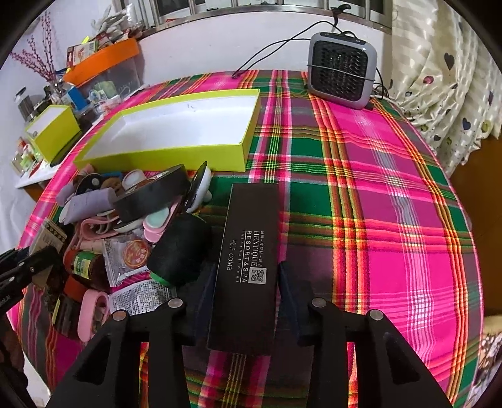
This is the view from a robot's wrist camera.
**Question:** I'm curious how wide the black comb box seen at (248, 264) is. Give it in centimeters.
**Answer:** About 3.6 cm

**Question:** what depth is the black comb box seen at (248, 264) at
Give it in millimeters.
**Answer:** About 114 mm

